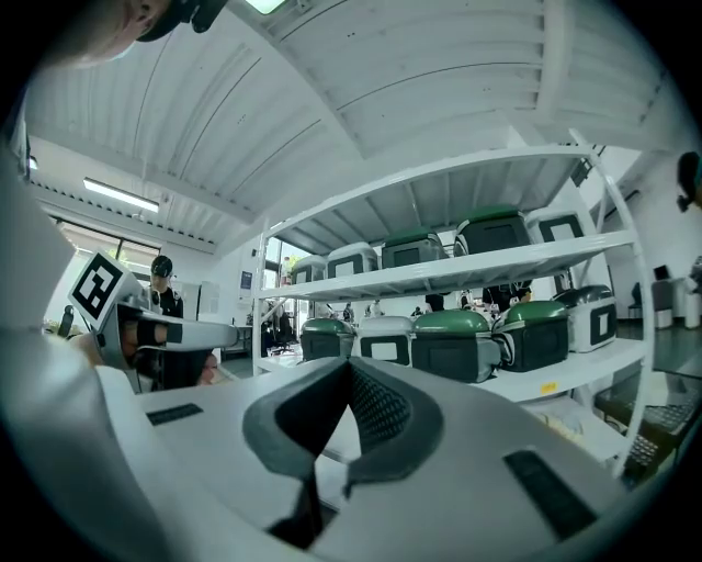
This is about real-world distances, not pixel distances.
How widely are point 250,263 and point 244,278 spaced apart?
0.458 m

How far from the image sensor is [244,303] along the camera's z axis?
3.889m

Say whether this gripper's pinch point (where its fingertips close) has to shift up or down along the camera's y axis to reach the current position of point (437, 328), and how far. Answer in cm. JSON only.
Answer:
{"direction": "down", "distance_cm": 12.7}

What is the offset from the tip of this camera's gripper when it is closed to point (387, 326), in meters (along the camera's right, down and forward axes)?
(0.172, 0.171, 0.634)

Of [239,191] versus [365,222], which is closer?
[365,222]

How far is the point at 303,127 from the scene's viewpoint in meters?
1.183

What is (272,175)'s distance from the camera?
1.706 meters

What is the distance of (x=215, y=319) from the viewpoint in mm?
3083

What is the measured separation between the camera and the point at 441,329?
1.733ft

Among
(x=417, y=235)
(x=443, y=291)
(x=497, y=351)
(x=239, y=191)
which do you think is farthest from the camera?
(x=239, y=191)

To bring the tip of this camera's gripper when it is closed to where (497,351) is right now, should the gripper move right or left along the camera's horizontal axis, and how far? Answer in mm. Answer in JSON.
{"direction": "right", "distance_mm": 516}

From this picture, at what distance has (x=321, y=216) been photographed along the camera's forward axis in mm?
935

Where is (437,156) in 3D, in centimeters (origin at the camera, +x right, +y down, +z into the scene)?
(75.4, -107.8, 118.5)

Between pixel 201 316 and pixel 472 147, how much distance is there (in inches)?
197.13

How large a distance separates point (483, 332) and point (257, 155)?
7.485 feet

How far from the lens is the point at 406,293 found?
109.0cm

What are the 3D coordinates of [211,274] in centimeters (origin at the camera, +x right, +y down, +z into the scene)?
(-328.9, -7.1, 320.3)

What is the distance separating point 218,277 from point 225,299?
0.552 m

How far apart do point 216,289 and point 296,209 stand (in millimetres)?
2926

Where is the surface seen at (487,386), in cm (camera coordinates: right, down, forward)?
(41.3, 33.2, 36.8)

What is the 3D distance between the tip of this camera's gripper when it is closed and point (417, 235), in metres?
0.723

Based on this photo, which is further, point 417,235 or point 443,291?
point 443,291

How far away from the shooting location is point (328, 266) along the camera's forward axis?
964 millimetres

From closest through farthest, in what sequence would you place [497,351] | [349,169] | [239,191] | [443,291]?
[497,351]
[443,291]
[349,169]
[239,191]

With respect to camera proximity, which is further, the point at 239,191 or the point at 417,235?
the point at 239,191

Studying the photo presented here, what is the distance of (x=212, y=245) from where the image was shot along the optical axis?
3.259 m

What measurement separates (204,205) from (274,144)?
1379 mm
